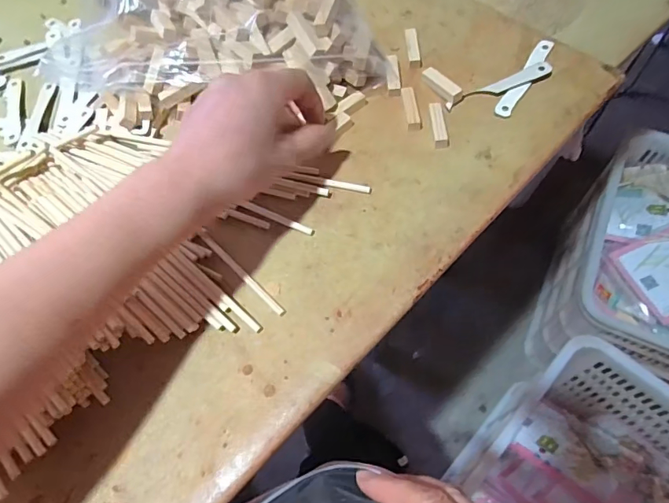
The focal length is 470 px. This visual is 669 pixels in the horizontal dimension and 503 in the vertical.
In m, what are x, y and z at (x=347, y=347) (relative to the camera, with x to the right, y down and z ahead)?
(0.008, 0.063, 0.310)

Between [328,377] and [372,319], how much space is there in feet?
0.156

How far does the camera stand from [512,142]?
1.224 ft

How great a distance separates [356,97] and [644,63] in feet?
3.665

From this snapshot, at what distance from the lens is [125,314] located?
0.313m

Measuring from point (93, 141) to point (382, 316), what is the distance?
278 millimetres

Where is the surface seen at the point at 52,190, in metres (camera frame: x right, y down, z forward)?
(-0.213, -0.046, 0.354)

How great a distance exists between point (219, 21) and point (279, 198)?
15.4 centimetres

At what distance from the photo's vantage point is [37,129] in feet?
1.363

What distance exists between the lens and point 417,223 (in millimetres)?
348

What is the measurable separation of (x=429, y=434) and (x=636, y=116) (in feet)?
3.094

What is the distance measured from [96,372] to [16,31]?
1.482 ft

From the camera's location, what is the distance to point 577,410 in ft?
2.932

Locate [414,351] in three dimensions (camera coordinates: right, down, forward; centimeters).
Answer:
(18.3, 22.8, 108.2)

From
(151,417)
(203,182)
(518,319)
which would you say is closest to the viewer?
(203,182)

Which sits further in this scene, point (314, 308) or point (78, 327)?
point (314, 308)

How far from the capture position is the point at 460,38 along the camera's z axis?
0.430 meters

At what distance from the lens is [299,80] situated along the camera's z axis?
323mm

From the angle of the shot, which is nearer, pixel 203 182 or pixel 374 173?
pixel 203 182

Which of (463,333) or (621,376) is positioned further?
(463,333)

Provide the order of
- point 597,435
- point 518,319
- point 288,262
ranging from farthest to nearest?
1. point 518,319
2. point 597,435
3. point 288,262

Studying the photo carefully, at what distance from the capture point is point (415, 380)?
1066 millimetres

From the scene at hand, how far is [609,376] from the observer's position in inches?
29.67
